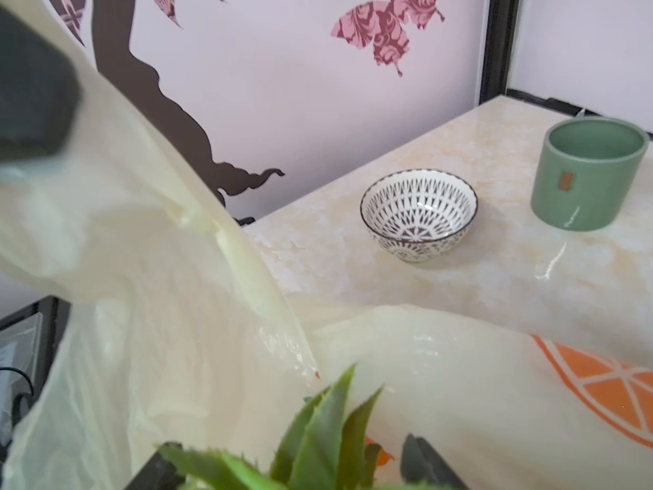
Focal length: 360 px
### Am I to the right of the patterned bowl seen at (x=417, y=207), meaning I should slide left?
no

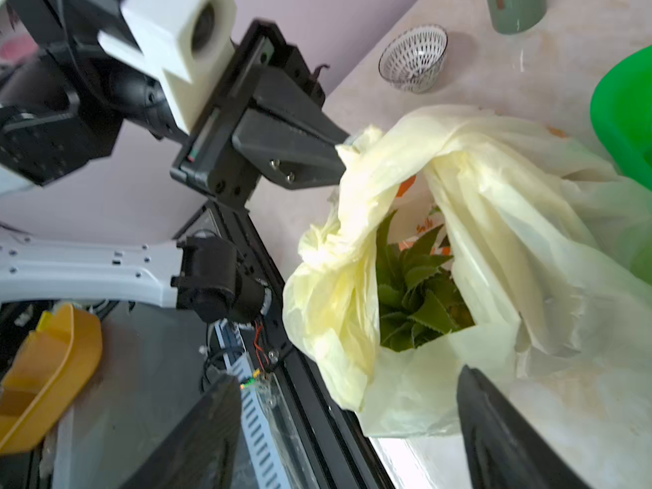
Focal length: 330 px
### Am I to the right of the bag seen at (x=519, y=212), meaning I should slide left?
no

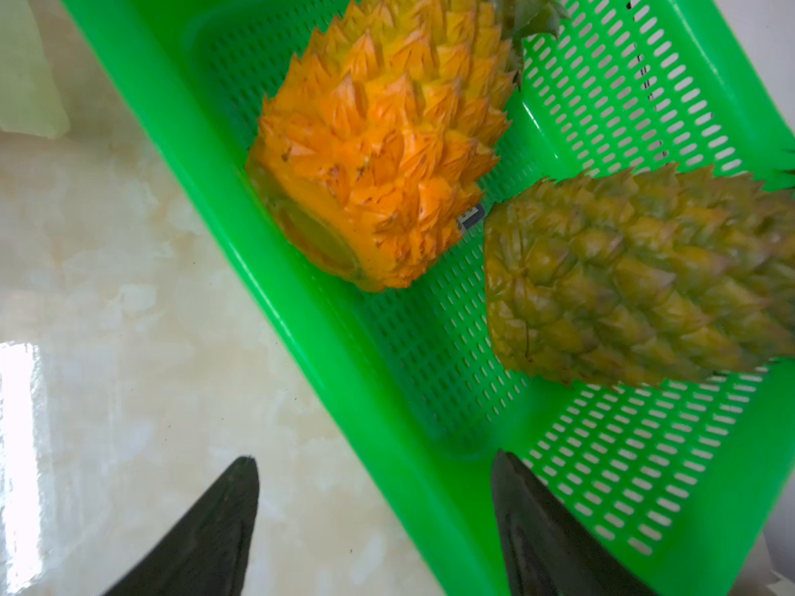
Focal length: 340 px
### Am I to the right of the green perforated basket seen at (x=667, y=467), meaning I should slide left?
no

